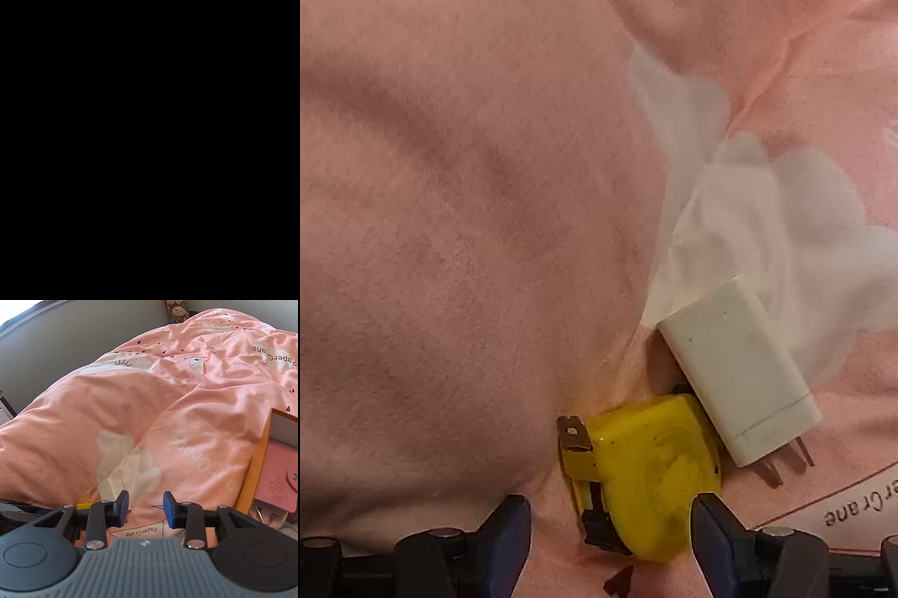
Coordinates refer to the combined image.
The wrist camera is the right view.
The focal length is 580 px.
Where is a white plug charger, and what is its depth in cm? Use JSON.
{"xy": [734, 373], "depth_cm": 17.3}
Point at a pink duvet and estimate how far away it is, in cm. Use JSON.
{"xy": [301, 202], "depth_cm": 7.8}
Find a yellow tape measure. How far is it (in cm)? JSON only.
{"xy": [643, 473], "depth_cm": 16.1}
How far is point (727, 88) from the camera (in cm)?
21.5
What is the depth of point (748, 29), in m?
0.211
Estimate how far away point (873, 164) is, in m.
0.206
